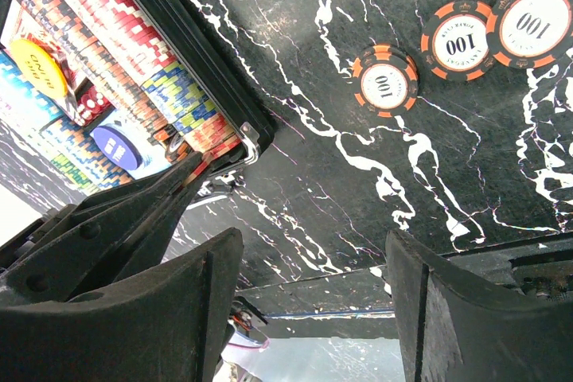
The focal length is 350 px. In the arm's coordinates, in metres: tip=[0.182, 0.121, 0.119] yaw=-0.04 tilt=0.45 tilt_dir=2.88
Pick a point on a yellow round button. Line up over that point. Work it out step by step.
Yellow round button: at (42, 72)
Going straight down, the gripper lands at: (385, 118)
Error right in the image ≈ -0.280 m
Error up in the image ≈ -0.008 m, after correcting for the viewing angle (in raw pixels, the point is above the landing spot)
Image right, in the arm's axes = (cos(yaw), sin(yaw)) = (cos(-0.04), sin(-0.04)) = (0.999, -0.040)
Image up, in the arm's axes = (-sin(yaw), cos(yaw)) = (0.040, 0.999)
Move = error right * image right + error up * image up = -0.280 * (0.999, -0.040) + (-0.008) * (0.040, 0.999) = (-0.280, 0.003) m
Goal = tip + move = (0.182, 0.121) + (-0.280, 0.003) = (-0.098, 0.124) m
Distance to move = sqrt((-0.280)^2 + 0.003^2) = 0.280 m
Lined up before moving (within 0.02 m)? 0.280 >= 0.02, so no
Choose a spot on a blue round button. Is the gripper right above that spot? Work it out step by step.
Blue round button: at (119, 150)
Going straight down, the gripper lands at: (385, 118)
Error right in the image ≈ -0.230 m
Error up in the image ≈ -0.072 m
Image right, in the arm's axes = (cos(yaw), sin(yaw)) = (cos(-0.04), sin(-0.04)) = (0.999, -0.040)
Image up, in the arm's axes = (-sin(yaw), cos(yaw)) = (0.040, 0.999)
Move = error right * image right + error up * image up = -0.230 * (0.999, -0.040) + (-0.072) * (0.040, 0.999) = (-0.233, -0.063) m
Goal = tip + move = (0.182, 0.121) + (-0.233, -0.063) = (-0.051, 0.058) m
Distance to move = sqrt((-0.233)^2 + (-0.063)^2) = 0.241 m
Lined up (within 0.02 m)? 0.241 >= 0.02, so no
